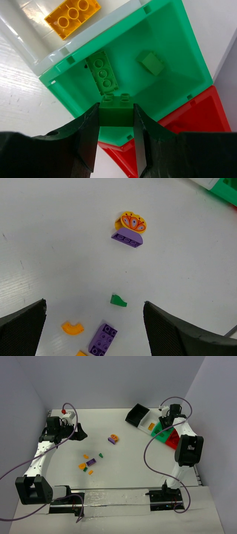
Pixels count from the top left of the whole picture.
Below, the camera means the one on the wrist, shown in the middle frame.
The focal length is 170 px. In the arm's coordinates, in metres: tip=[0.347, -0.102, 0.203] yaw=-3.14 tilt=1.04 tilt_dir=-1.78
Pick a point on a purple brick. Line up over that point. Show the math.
Purple brick: pixel (103, 340)
Going straight down, the gripper lands at: (65, 303)
Gap right in the image ~ 0.073 m
Gap up in the image ~ -0.071 m
Image right, in the arm's axes = (cos(yaw), sin(yaw)) = (cos(-3.14), sin(-3.14)) = (-1.000, -0.002)
Image up, in the arm's axes = (-sin(yaw), cos(yaw)) = (0.002, -1.000)
Move = gap right * image right + gap up * image up = 0.073 * (-1.000, -0.002) + (-0.071) * (0.002, -1.000) = (-0.073, 0.071) m
Goal = tip + move = (0.347, -0.102) + (-0.073, 0.071) = (0.274, -0.031) m
Length of the move = sqrt((-0.073)**2 + 0.071**2) = 0.102 m
Lined up before moving (within 0.02 m)? 0.102 >= 0.02, so no
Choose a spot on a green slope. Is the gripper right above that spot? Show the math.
Green slope: pixel (118, 301)
Going straight down, the gripper lands at: (65, 303)
Gap right in the image ~ 0.108 m
Gap up in the image ~ 0.006 m
Image right, in the arm's axes = (cos(yaw), sin(yaw)) = (cos(-3.14), sin(-3.14)) = (-1.000, -0.002)
Image up, in the arm's axes = (-sin(yaw), cos(yaw)) = (0.002, -1.000)
Move = gap right * image right + gap up * image up = 0.108 * (-1.000, -0.002) + 0.006 * (0.002, -1.000) = (-0.108, -0.006) m
Goal = tip + move = (0.347, -0.102) + (-0.108, -0.006) = (0.239, -0.108) m
Length of the move = sqrt((-0.108)**2 + (-0.006)**2) = 0.108 m
Lined up (within 0.02 m)? 0.108 >= 0.02, so no
